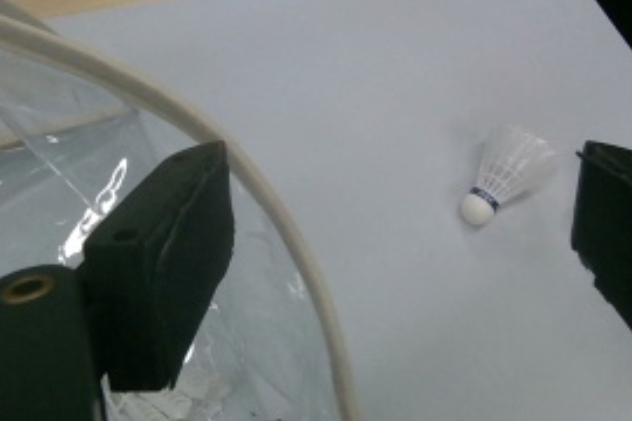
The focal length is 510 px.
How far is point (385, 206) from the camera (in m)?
0.378
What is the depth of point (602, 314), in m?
0.407
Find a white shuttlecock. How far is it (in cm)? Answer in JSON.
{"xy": [518, 155], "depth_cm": 38.7}
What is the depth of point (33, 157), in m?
0.305
